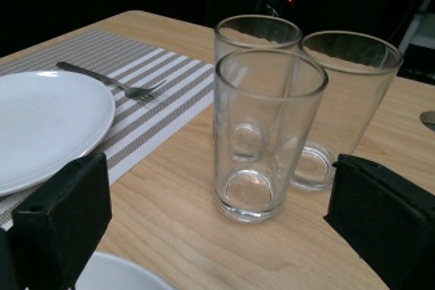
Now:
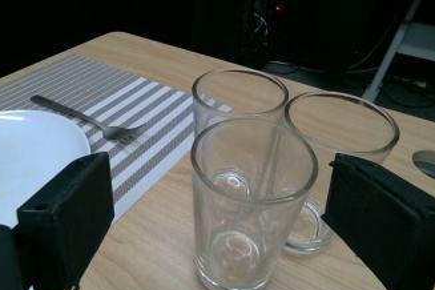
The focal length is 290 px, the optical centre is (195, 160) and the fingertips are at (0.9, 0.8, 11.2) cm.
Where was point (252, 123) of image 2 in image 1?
[269, 53]
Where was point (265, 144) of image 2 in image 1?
[281, 76]
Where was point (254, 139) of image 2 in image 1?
[272, 73]
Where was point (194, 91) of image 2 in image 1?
[217, 30]
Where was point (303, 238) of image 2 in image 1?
[313, 176]
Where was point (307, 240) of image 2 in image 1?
[317, 178]
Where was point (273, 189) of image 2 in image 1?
[282, 136]
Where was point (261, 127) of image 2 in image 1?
[278, 59]
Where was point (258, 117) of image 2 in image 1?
[276, 50]
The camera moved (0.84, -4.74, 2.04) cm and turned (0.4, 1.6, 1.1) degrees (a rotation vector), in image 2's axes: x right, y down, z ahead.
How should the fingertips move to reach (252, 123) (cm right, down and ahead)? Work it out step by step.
Match in image 1: (269, 53)
Lens distortion: small
With the camera's turn undone = (269, 53) rotated by (-0.4, -1.6, -1.1) degrees = (258, 55)
Disparity in y = 55 - 123 = -68 px
Pixels from centre = 55 - 160 = -105 px
Depth = (focal length * move down - pixels from centre * move ahead) / disparity = (290 * (-4.74) - (-105) * 2.04) / (-68) = (-1374.6 - (-214.2)) / (-68) = -1160.4 / (-68) = 17.1 cm
Right of the camera = (x - centre x) * depth / focal length = (252 - 195) * 17.1 / 290 = 3.4 cm
Down from the camera = (y - centre y) * depth / focal length = (123 - 160) * 17.1 / 290 = -2.2 cm
Offset = (right, down, depth) - fingertips = (3.4, -2.2, 17.1) - (0.9, 0.8, 11.2) = (2.5, -3.0, 5.9) cm
Would the fingertips close on that exact spot? no
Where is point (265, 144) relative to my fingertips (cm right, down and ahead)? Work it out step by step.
Match in image 1: (281, 76)
Lens distortion: small
With the camera's turn undone = (281, 76) rotated by (-0.4, -1.6, -1.1) degrees = (271, 77)
Disparity in y = 77 - 144 = -67 px
Pixels from centre = 77 - 160 = -83 px
Depth = (focal length * move down - pixels from centre * move ahead) / disparity = (290 * (-4.74) - (-83) * 2.04) / (-67) = (-1374.6 - (-169.32)) / (-67) = -1205.28 / (-67) = 18.0 cm
Right of the camera = (x - centre x) * depth / focal length = (265 - 195) * 18.0 / 290 = 4.3 cm
Down from the camera = (y - centre y) * depth / focal length = (144 - 160) * 18.0 / 290 = -1.0 cm
Offset = (right, down, depth) - fingertips = (4.3, -1.0, 18.0) - (0.9, 0.8, 11.2) = (3.4, -1.8, 6.8) cm
Would the fingertips close on that exact spot? no
